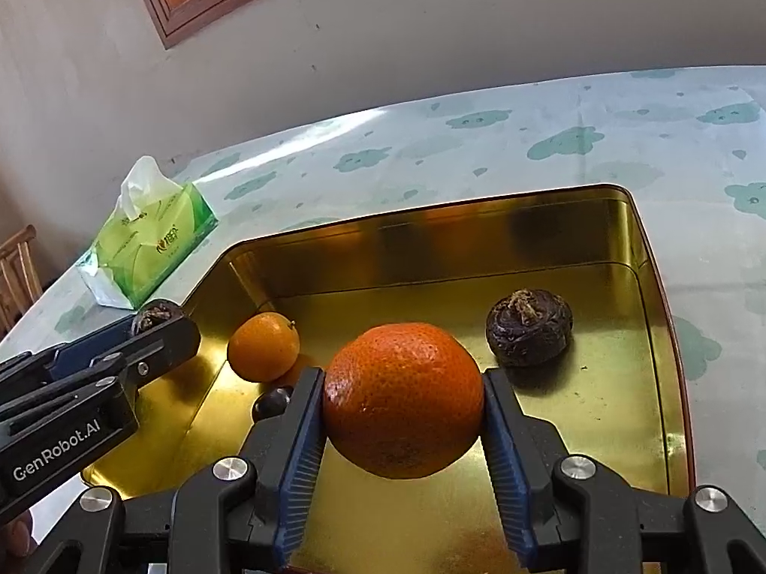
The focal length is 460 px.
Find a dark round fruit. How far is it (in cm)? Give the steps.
Pixel: (528, 326)
Endpoints: (529, 289), (529, 365)
Span in pixels = 365 - 289 = 76 px
Real span: about 3.3 cm
Distance from the camera = focal length * real span / span in pixels = 460 * 3.3 / 76 = 20.0 cm
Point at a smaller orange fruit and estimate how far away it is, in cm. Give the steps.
Pixel: (261, 350)
Endpoints: (244, 323), (284, 373)
Span in pixels = sqrt((284 - 244)^2 + (373 - 323)^2) = 64 px
Real span: about 3.3 cm
Distance from the camera = focal length * real span / span in pixels = 460 * 3.3 / 64 = 23.7 cm
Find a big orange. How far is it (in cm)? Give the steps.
Pixel: (403, 397)
Endpoints: (324, 400), (482, 400)
Span in pixels = 482 - 324 = 158 px
Real span: about 3.7 cm
Distance from the camera = focal length * real span / span in pixels = 460 * 3.7 / 158 = 10.8 cm
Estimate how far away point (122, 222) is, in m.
0.39
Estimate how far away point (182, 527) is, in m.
0.06
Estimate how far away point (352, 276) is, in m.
0.27
